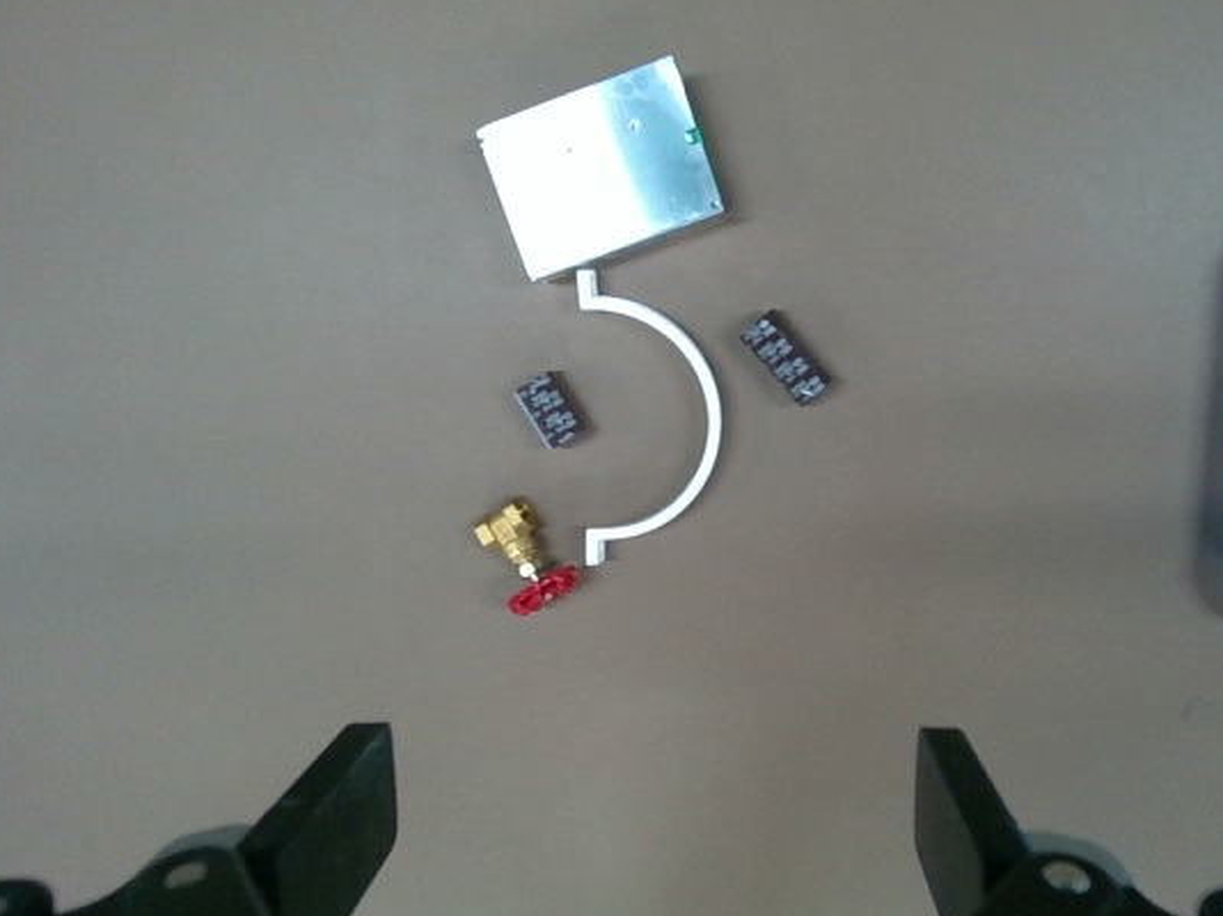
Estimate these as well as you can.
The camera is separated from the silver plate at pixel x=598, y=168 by 54.9 cm.
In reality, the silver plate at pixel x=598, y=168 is 13.0 cm wide.
